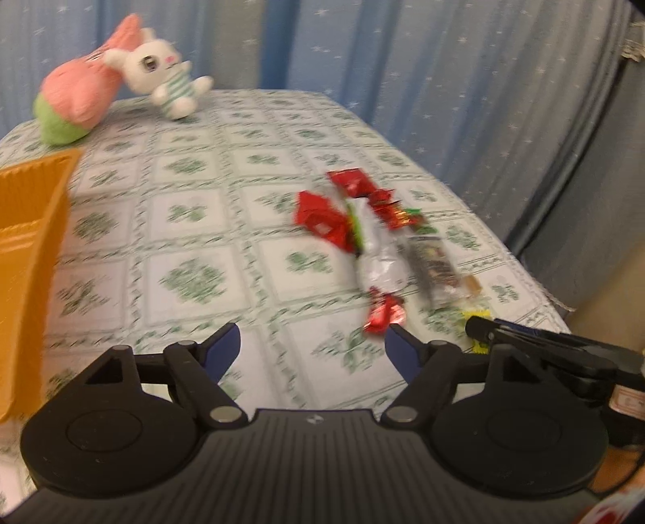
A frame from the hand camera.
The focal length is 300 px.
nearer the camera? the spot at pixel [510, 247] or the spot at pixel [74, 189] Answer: the spot at pixel [74, 189]
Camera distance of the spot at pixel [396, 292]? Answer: 25.8 cm
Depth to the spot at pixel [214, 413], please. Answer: 5.9 cm
